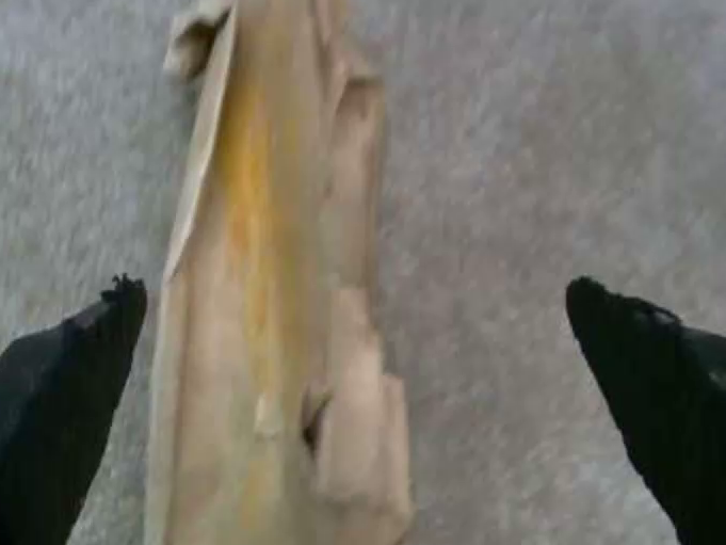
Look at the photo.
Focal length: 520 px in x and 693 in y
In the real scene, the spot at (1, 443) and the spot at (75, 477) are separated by 2.2cm, point to point.
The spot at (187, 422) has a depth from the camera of 13.5cm.
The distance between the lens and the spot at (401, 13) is 24.2cm.
